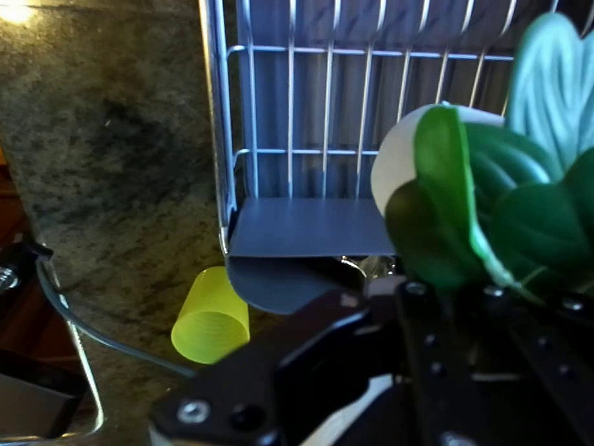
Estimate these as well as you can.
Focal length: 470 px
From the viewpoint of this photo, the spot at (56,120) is 17.8 inches away.
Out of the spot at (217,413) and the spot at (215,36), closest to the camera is the spot at (217,413).
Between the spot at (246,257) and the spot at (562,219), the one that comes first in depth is the spot at (562,219).
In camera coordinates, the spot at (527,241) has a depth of 5.0 inches.
